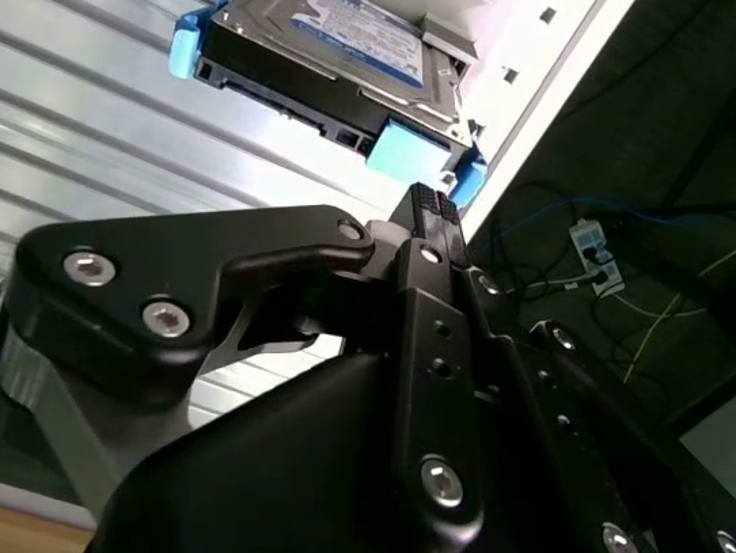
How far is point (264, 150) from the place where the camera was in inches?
14.55

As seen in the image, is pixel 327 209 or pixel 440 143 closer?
pixel 327 209

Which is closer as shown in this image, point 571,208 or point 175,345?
point 175,345

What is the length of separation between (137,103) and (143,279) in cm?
32.5

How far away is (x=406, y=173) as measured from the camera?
0.656 feet

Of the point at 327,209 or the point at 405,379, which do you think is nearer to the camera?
the point at 405,379

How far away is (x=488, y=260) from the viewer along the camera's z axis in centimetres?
140.2

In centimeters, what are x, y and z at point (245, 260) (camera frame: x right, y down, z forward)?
(-2.1, -0.3, 9.2)

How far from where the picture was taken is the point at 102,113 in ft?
1.19

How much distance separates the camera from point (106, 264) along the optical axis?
7.6cm

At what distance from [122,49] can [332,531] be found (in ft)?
1.17

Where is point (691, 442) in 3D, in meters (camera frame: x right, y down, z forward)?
(1.022, 0.523, 1.660)

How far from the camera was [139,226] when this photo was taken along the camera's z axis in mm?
85

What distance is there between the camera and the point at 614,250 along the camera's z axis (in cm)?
132.9

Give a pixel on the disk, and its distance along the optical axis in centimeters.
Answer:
(356,37), 23.0 centimeters

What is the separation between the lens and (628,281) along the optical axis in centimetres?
138.5

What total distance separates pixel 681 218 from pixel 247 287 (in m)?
1.42

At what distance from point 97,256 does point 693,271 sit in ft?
5.10
